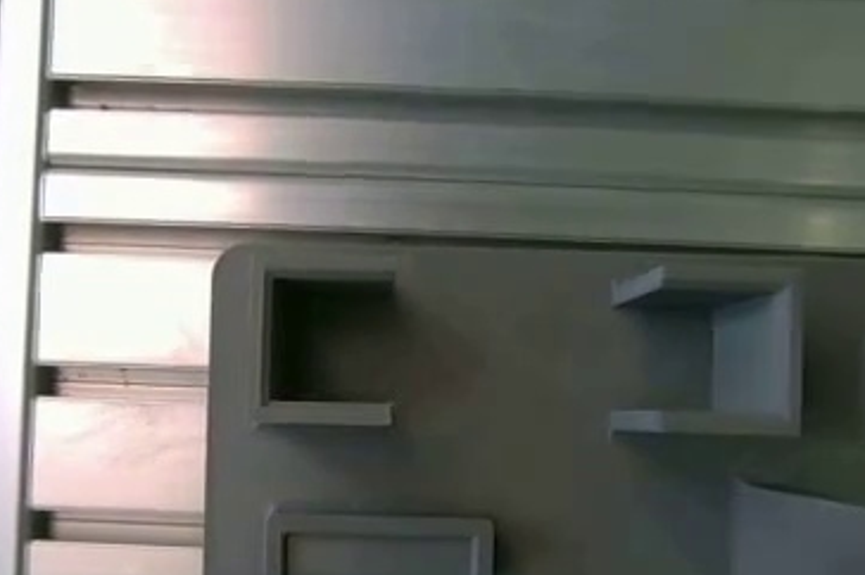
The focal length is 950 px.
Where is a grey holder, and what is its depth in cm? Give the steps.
Pixel: (737, 319)
Endpoints: (706, 267), (706, 433)
Apparent size = 433 − 267 = 166 px
Actual size ≈ 3.8 cm
Distance from the camera = focal length × actual size ÷ apparent size = 950 × 3.8 ÷ 166 = 21.7 cm
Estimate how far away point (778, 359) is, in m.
0.216
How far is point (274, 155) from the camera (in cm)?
26.3
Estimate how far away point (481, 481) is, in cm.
25.2
